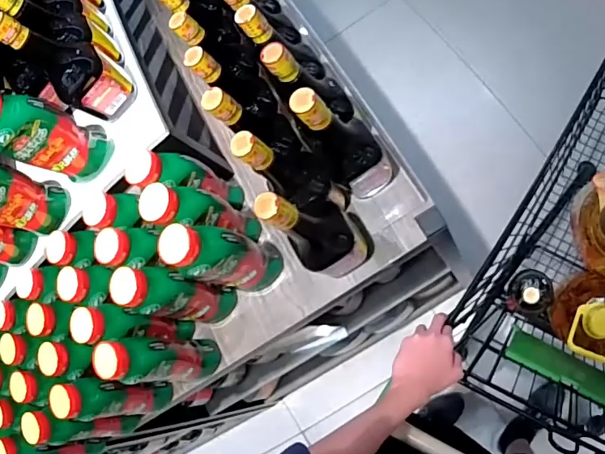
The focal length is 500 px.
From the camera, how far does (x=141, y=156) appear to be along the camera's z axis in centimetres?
69.1

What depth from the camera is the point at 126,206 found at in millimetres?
733

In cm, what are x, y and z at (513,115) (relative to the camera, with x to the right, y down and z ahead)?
(71.2, -39.4, 157.6)

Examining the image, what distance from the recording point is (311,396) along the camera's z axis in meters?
1.62

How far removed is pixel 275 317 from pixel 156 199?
288 millimetres

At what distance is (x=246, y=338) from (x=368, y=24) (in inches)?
57.85

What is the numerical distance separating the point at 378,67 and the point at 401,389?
4.809 feet

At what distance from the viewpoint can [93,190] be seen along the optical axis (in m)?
0.72

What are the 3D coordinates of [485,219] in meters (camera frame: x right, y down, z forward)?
(0.609, -0.029, 1.593)

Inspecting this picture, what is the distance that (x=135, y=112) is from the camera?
0.73 m

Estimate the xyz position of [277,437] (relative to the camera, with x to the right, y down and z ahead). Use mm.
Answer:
(-95, 693, 1551)

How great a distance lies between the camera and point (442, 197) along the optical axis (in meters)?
1.72

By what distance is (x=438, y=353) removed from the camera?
632 millimetres

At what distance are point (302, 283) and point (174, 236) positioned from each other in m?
0.26

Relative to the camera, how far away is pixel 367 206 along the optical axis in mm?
784

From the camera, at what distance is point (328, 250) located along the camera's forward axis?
640 millimetres
